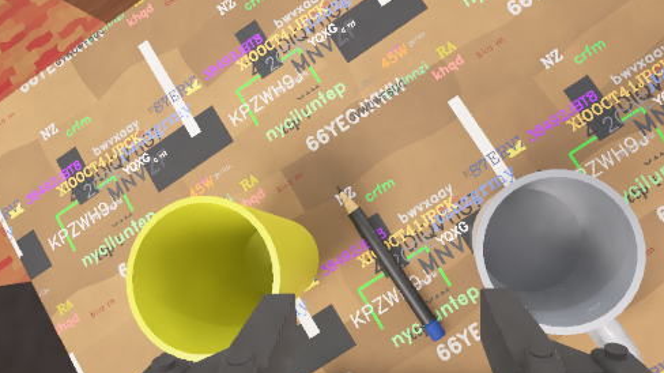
[INFO] the mug located at <563, 252> lateral side relative to the gripper: right
[INFO] the pen ahead of fingertips along the approach axis: 16.7 centimeters
[INFO] the cup located at <212, 271> L/R of the fingertips: left
